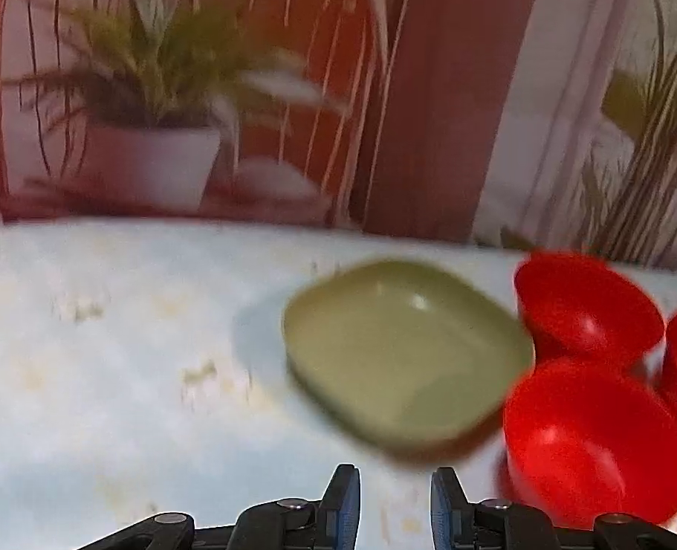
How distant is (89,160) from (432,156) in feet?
1.102

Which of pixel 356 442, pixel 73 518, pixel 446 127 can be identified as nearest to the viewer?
pixel 73 518

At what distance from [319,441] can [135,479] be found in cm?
10.4

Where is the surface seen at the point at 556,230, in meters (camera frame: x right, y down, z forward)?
(0.222, -0.050, 0.540)

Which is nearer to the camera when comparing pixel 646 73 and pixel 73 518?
pixel 73 518

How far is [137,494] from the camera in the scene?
10.18 inches

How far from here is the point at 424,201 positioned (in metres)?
0.535

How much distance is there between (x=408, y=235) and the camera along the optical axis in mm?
559

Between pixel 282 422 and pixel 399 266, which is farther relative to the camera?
pixel 399 266

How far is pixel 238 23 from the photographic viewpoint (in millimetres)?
433

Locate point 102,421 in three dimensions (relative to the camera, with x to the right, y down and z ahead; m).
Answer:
(-0.139, 0.081, 0.294)

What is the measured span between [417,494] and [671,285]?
36.9 cm

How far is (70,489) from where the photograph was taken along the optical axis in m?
0.255

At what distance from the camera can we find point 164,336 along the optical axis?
0.356m

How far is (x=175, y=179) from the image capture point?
0.520 metres

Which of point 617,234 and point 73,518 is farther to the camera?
point 617,234

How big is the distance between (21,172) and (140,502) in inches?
16.84

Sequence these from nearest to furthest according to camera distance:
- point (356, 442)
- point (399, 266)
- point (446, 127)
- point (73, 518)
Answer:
point (73, 518)
point (356, 442)
point (399, 266)
point (446, 127)

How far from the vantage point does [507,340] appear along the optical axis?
0.349m

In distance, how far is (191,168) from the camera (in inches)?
20.19

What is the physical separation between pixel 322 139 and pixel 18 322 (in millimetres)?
301

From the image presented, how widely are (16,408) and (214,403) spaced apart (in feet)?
0.421

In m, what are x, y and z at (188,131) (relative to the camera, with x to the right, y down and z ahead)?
(-0.139, -0.135, 0.492)
